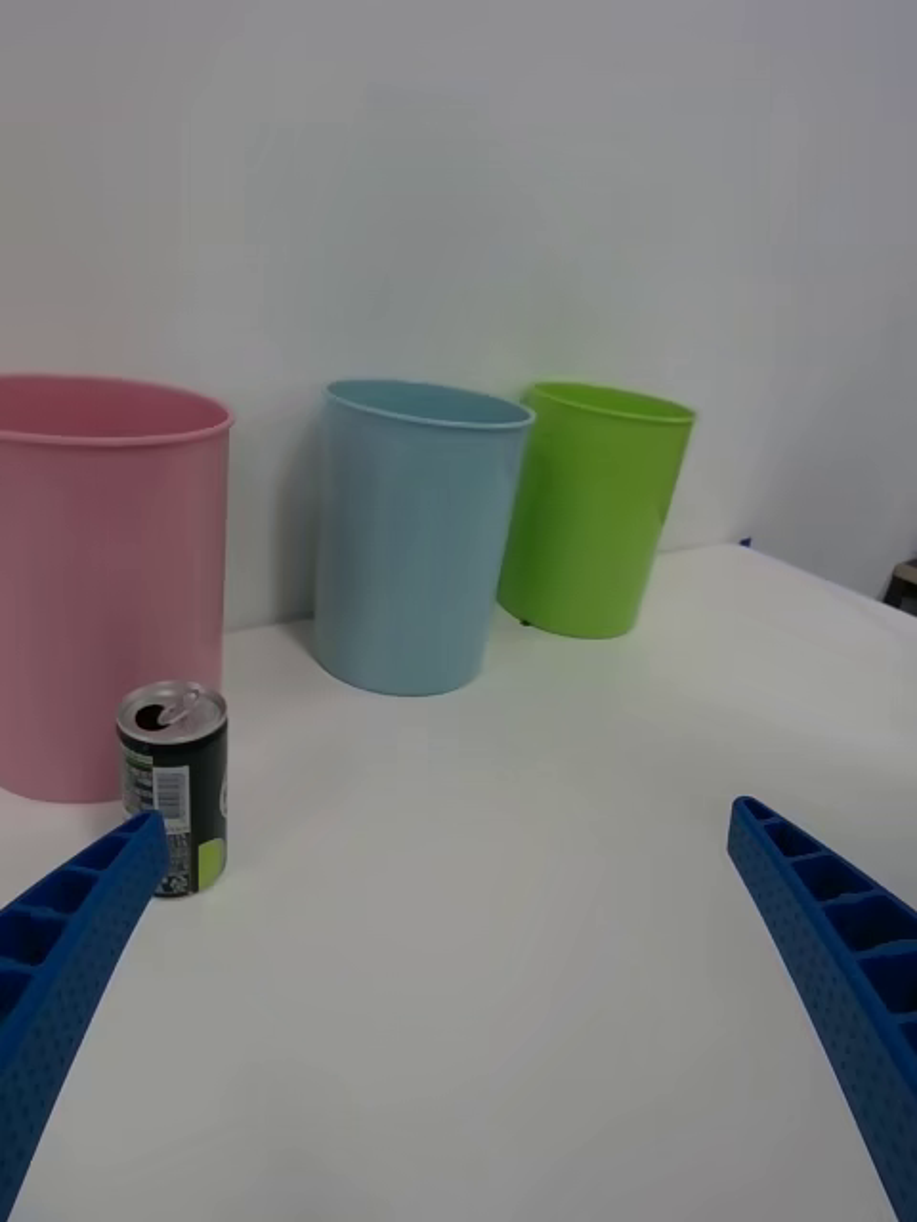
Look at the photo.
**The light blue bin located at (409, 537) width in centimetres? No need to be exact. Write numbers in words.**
Fifteen centimetres

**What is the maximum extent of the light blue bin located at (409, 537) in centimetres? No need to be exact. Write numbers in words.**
Twenty-seven centimetres

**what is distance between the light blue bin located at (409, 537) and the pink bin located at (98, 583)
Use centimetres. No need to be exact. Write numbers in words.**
Twenty-two centimetres

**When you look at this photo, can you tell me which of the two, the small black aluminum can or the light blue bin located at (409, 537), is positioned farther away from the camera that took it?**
The light blue bin

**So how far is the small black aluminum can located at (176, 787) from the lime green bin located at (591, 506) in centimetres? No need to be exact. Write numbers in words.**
Forty-six centimetres

